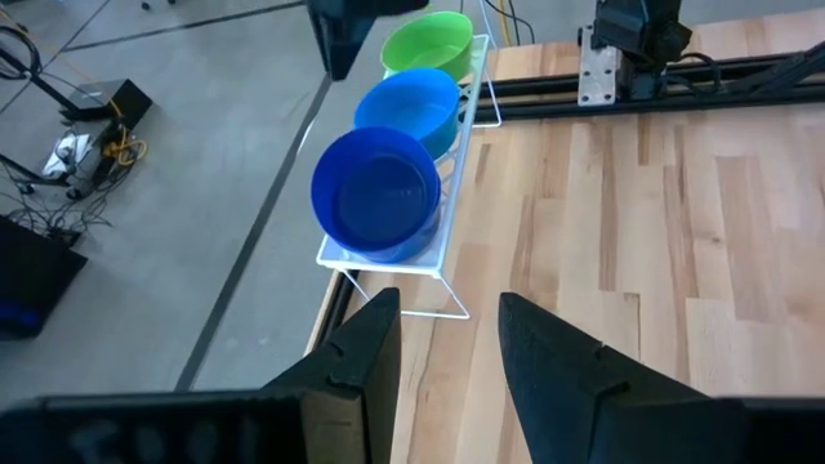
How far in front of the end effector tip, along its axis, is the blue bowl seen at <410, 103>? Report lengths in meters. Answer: 0.421
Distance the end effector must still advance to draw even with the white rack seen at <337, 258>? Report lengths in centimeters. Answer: 29.3
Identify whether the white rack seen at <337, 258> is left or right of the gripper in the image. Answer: left
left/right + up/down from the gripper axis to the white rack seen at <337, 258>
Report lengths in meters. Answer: 0.091 left, 0.111 down
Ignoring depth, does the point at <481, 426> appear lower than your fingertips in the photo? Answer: yes
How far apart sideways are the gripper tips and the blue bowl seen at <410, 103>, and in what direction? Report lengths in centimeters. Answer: 1.8 left
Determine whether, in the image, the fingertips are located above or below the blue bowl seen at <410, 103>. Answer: below
